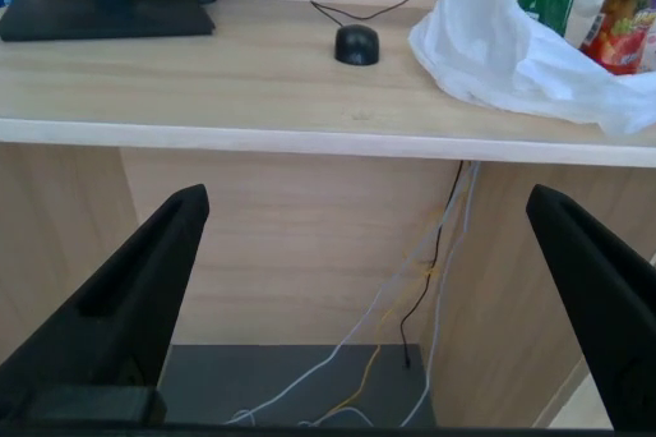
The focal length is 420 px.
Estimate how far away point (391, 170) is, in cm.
88.8
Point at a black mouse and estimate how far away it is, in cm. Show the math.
Location: (356, 41)
Endpoints: (336, 45), (378, 45)
Size in pixels = 378 - 336 = 42 px
Real size ≈ 4.7 cm
Distance from the camera = focal length * real size / size in pixels = 420 * 4.7 / 42 = 47.0 cm
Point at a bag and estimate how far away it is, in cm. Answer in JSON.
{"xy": [498, 60], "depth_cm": 34.9}
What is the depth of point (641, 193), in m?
0.47
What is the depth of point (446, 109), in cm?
37.5
